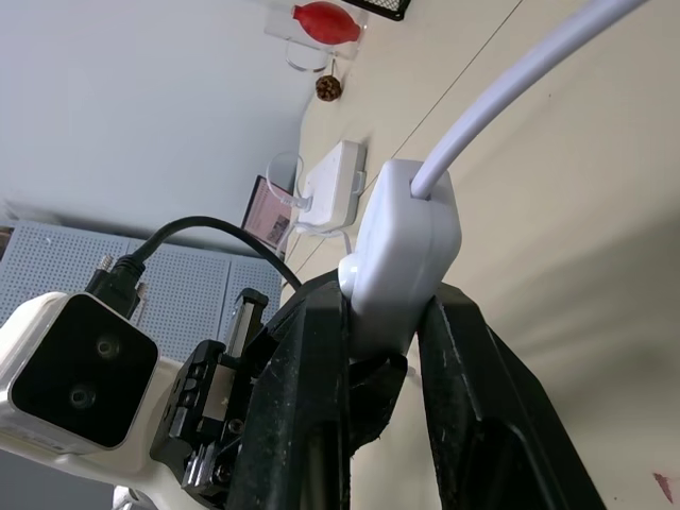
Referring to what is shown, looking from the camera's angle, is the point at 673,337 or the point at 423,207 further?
the point at 673,337

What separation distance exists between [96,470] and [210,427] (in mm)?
45

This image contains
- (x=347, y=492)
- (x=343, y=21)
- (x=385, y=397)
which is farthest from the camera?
(x=343, y=21)

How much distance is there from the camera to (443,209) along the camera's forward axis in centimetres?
7.4

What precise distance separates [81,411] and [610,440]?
174 millimetres

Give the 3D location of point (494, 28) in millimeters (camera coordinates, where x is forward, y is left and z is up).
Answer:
(270, -104, 147)

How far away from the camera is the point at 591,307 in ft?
0.523

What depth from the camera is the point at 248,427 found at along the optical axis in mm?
63

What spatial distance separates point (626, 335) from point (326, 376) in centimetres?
13.2

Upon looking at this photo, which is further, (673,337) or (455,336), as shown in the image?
(673,337)

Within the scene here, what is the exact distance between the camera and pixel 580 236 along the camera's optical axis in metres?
0.169

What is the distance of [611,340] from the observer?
0.490 feet

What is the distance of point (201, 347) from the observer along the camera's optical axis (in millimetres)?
158

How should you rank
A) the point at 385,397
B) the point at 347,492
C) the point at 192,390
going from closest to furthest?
the point at 347,492, the point at 385,397, the point at 192,390

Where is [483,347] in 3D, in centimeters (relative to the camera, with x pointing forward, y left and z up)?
(6.8, -2.4, -1.5)

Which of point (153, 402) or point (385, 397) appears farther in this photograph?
point (153, 402)

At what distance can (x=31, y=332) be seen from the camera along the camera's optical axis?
128mm

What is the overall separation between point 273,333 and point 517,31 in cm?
22.9

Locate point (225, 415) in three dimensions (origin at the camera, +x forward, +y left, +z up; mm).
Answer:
(143, 37, -55)

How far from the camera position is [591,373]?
153 mm

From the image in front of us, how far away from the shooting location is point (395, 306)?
0.079m

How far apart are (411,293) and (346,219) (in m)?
0.379

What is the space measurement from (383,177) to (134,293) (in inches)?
5.31
